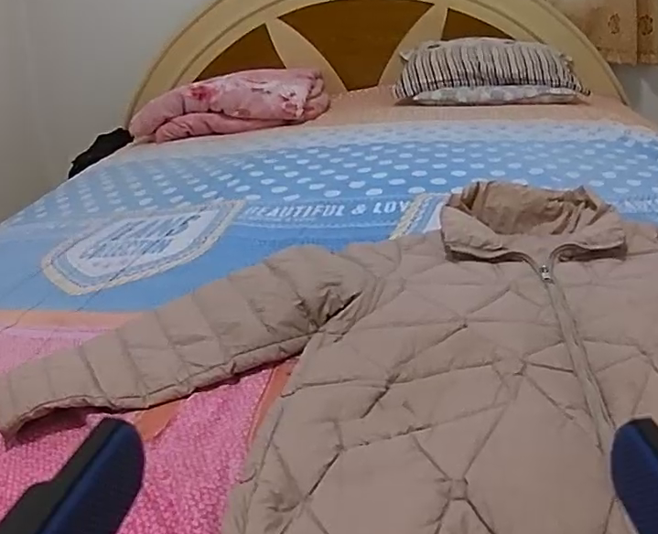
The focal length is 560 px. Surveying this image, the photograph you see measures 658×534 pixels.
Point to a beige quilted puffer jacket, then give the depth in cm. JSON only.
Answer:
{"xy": [508, 443], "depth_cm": 34.1}

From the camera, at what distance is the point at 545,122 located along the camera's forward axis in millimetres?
1369

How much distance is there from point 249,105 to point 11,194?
120.6 centimetres

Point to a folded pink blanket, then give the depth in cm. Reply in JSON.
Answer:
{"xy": [233, 104], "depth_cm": 154.8}

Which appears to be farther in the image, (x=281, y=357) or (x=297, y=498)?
(x=281, y=357)

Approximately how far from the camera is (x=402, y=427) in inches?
15.10

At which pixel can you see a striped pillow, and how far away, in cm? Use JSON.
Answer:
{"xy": [485, 72], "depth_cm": 163.2}

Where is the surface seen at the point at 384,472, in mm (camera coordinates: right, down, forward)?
(34, 132, 344)

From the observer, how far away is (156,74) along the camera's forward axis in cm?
205.5

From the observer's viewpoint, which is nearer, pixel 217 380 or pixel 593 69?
pixel 217 380

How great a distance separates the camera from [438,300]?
552 mm

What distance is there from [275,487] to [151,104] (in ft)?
4.857

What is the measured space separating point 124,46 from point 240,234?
1.634m

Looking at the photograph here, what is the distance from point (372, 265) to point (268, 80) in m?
1.130

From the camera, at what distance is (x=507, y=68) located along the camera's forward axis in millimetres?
1625

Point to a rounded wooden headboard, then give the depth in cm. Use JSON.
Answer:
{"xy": [371, 22], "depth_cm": 186.2}

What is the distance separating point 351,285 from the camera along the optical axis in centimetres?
57.7

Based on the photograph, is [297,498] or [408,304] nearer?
[297,498]

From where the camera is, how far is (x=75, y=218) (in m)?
1.045

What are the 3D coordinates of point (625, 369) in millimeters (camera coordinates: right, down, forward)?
(229, 81, 390)

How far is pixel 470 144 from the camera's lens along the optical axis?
1.213 metres
